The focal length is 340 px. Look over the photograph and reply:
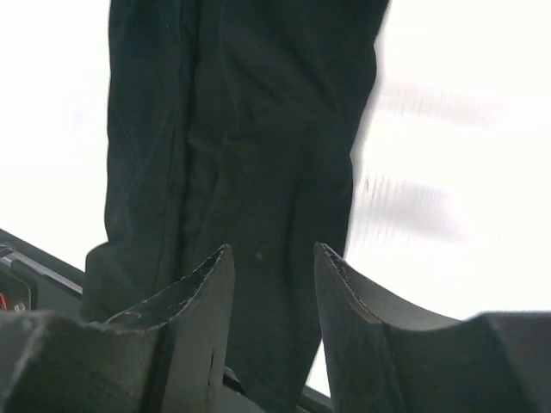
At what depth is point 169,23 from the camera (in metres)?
0.26

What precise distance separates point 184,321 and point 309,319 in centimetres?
19.2

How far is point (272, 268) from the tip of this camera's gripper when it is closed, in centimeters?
10.2

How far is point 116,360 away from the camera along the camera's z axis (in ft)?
0.15

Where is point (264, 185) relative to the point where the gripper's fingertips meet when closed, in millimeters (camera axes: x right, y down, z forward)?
(-7, -32, 94)

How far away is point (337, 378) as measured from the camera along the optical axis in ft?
0.31

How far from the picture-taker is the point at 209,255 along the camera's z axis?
0.26 meters

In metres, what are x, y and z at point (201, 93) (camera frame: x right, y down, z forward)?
(-0.058, -0.086, 0.259)

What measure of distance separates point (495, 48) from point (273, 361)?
0.25 m

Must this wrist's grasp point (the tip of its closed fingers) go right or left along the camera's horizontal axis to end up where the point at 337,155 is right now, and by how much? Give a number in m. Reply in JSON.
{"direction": "right", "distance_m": 0.042}

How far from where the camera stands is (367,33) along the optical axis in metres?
0.21

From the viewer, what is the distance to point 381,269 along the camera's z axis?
0.748ft

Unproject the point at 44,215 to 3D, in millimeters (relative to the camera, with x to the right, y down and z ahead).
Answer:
(-280, 13, 399)

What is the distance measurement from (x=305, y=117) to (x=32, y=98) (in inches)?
13.61

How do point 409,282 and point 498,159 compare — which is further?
point 409,282

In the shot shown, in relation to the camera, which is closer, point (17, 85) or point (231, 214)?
point (231, 214)

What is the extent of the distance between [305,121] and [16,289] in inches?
17.79

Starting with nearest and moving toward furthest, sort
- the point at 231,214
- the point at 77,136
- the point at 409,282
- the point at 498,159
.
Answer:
the point at 498,159
the point at 409,282
the point at 231,214
the point at 77,136

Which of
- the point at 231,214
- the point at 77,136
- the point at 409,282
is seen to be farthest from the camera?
the point at 77,136

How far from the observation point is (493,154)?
0.19 m

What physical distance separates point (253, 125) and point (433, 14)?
13.0cm

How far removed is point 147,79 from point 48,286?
0.976 ft

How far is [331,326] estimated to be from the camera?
103 millimetres

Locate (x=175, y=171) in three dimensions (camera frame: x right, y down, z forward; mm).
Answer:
(-84, -28, 276)

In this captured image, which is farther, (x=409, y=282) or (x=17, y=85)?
(x=17, y=85)

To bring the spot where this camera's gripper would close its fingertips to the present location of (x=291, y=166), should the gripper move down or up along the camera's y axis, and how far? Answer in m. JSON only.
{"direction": "up", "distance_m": 0.045}

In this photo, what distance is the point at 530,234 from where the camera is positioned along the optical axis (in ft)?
0.62
